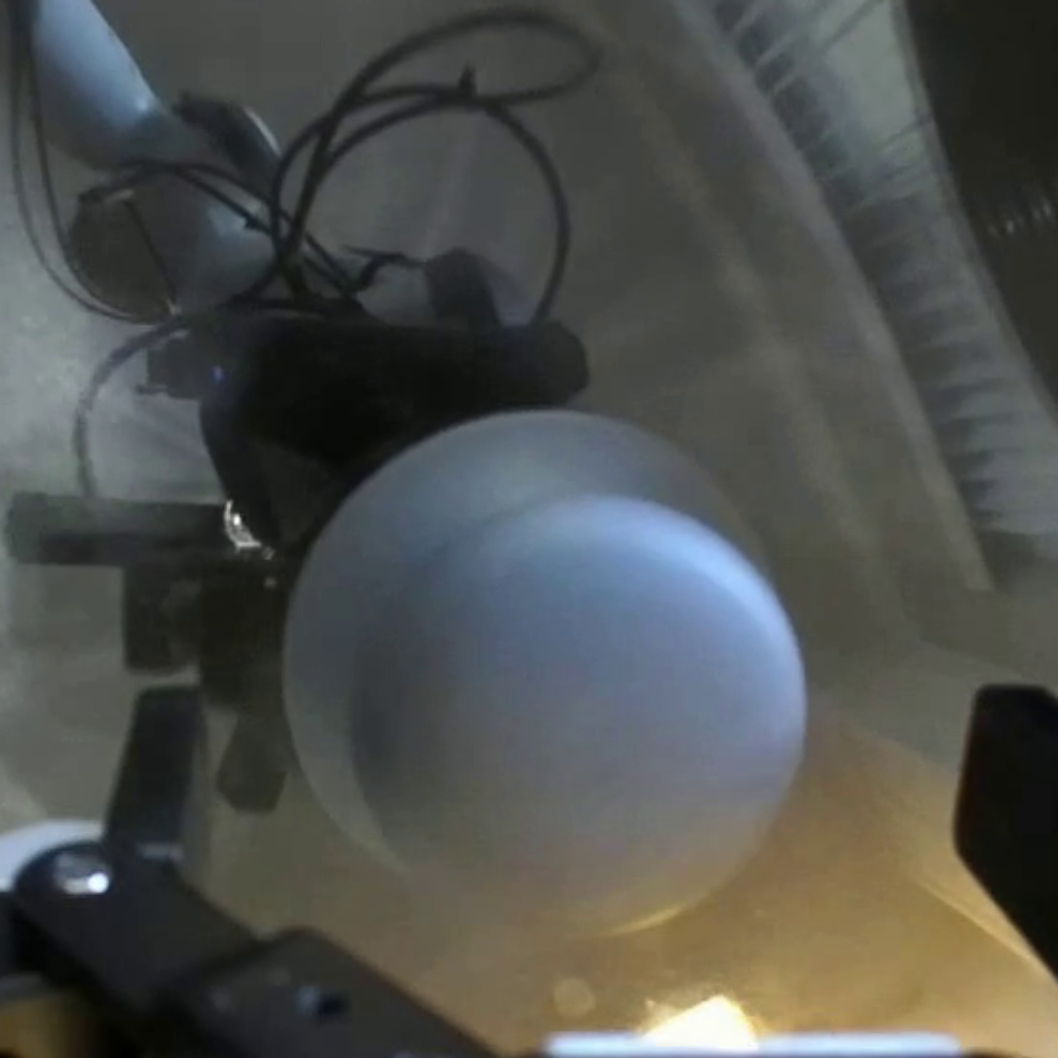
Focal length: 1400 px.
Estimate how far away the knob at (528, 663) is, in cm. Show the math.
Real span ≈ 6.2 cm
Edge pixels: (415, 444), (661, 918)
Span in the image = √((661 - 415)² + (918 - 444)²) = 534 px
Depth = focal length · real span / span in the image = 1400 · 6.2 / 534 = 16.3 cm
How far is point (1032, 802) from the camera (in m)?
0.145
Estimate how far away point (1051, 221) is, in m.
0.199
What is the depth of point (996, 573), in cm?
21.3
